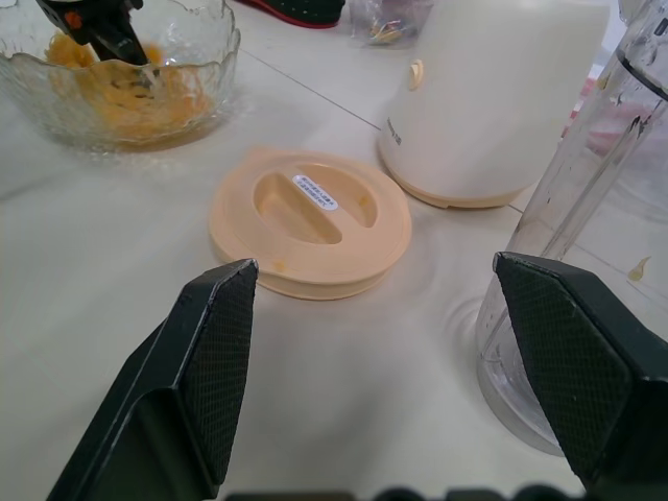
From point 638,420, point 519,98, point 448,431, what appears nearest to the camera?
point 638,420

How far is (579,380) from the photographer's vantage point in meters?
0.07

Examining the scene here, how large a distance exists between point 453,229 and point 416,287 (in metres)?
0.07

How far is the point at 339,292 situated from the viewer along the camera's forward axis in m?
0.24

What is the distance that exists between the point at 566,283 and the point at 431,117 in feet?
0.82

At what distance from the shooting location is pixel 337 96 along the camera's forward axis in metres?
0.44

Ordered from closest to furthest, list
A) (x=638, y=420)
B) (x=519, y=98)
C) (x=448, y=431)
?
1. (x=638, y=420)
2. (x=448, y=431)
3. (x=519, y=98)

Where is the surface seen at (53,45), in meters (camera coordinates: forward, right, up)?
(0.337, -0.231, 0.173)

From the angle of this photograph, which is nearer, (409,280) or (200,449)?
(200,449)

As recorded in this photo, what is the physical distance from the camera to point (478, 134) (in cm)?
29.1

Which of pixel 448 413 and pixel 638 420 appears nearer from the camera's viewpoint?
pixel 638 420

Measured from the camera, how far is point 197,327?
6.7cm

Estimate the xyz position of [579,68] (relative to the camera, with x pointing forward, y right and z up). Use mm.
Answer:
(278, 170, 126)

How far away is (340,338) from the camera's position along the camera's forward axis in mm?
223

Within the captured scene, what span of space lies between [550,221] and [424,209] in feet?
0.57

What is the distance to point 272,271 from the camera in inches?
9.22

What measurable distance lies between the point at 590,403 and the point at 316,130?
1.145 feet

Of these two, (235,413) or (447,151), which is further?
(447,151)

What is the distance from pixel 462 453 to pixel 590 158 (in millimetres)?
140

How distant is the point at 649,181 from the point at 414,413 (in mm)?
141

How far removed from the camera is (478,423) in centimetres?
20.4

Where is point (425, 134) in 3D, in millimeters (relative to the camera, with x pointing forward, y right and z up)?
(307, 71, 88)

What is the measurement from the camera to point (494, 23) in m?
0.25
